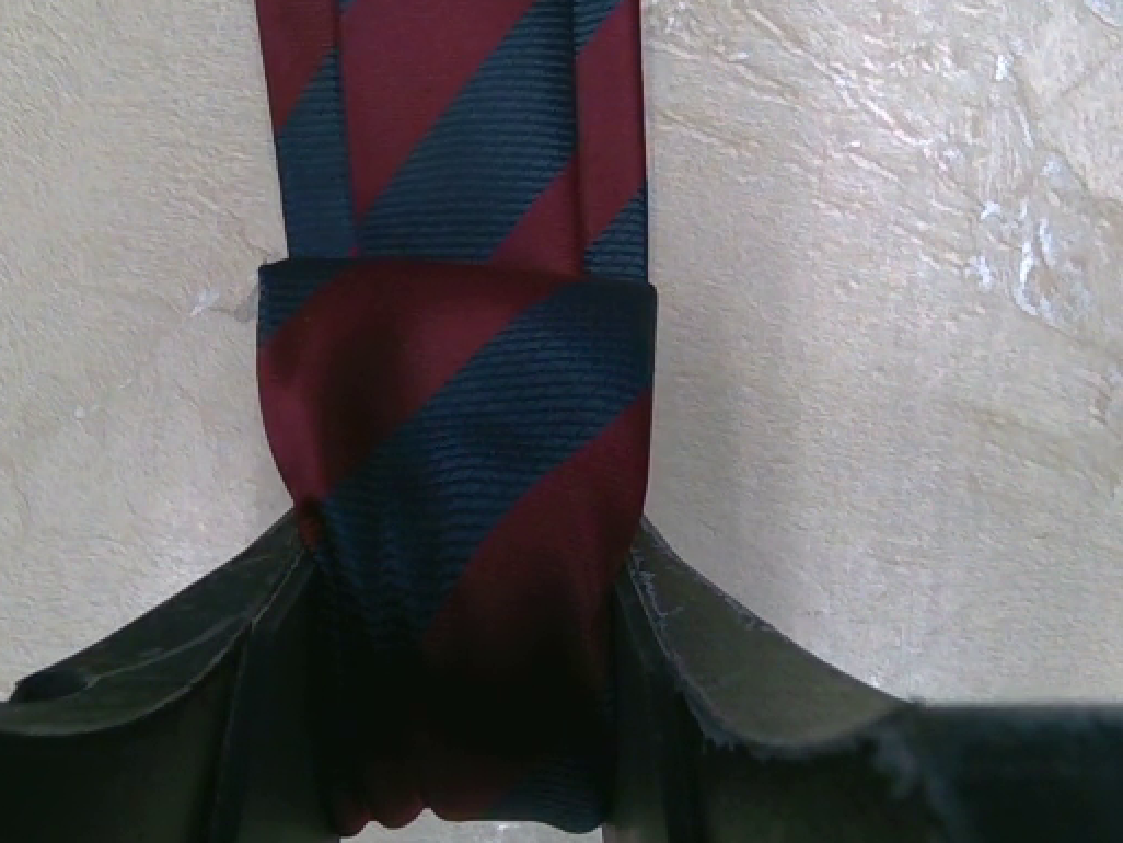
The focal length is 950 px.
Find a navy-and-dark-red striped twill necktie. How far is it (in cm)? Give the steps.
Location: (458, 301)
Edge pixels: (259, 325), (653, 310)
Span in the image = √((653 - 259)² + (325 - 310)²) = 394 px
True span ≈ 5.2 cm
Depth = focal length · true span / span in the image = 950 · 5.2 / 394 = 12.5 cm
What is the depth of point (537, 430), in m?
0.117
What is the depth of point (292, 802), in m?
0.091
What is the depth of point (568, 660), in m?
0.118
